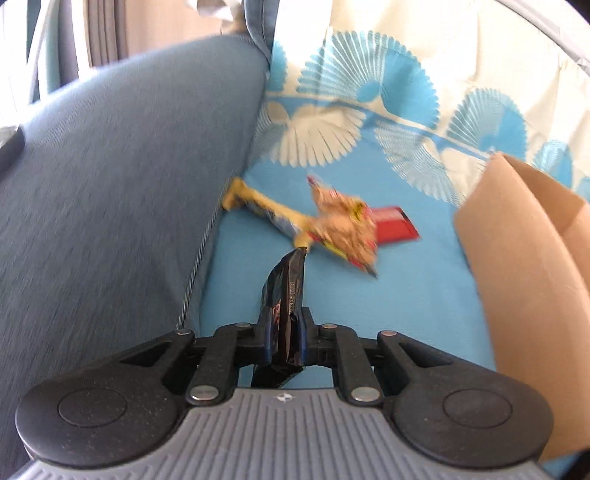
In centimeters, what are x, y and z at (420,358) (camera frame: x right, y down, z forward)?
(4.5, 3.7, 7.8)

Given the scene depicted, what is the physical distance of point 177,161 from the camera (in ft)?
0.52

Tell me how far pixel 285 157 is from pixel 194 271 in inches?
8.57

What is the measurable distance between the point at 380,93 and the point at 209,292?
40.7 centimetres

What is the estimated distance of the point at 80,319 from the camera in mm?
81

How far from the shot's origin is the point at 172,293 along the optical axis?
0.525 feet

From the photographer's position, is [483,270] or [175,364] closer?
[175,364]

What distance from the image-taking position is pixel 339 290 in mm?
254

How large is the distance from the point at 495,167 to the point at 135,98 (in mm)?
374

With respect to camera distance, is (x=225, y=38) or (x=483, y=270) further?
(x=225, y=38)

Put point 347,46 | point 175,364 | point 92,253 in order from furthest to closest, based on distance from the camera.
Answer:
point 347,46, point 92,253, point 175,364

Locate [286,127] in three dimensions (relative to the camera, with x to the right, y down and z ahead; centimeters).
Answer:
(0.0, -17.9, 38.6)

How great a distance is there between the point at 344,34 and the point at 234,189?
0.33 metres

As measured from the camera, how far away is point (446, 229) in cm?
33.7

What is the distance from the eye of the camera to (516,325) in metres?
0.20

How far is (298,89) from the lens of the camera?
39.2cm

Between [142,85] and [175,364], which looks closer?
[175,364]

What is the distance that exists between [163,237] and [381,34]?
0.49 metres

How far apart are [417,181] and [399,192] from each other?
6.5 cm

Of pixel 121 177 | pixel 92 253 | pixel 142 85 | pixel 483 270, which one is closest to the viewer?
pixel 92 253

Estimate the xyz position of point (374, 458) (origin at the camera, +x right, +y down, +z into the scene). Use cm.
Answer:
(1.7, 4.2, 4.0)

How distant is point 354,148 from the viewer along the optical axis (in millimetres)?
395

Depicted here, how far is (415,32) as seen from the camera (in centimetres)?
35.4
